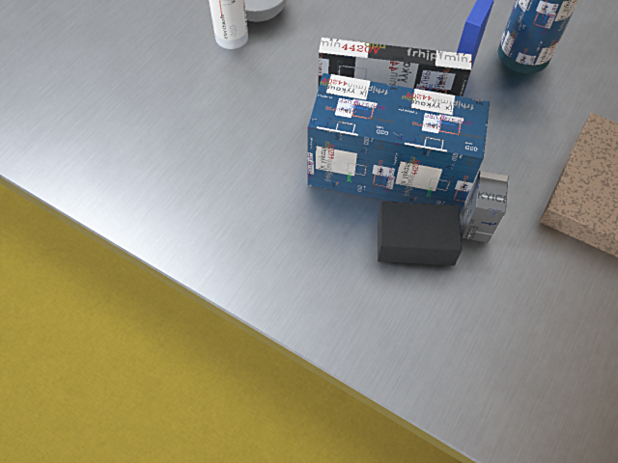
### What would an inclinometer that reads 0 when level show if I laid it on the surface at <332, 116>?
roughly 0°

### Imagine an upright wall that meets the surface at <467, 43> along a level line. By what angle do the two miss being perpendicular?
roughly 90°

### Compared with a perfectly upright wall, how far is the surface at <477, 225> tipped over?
roughly 0°

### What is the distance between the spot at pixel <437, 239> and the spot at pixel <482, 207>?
roughly 5cm

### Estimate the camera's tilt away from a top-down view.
roughly 29°

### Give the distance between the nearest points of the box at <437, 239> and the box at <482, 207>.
roughly 1cm

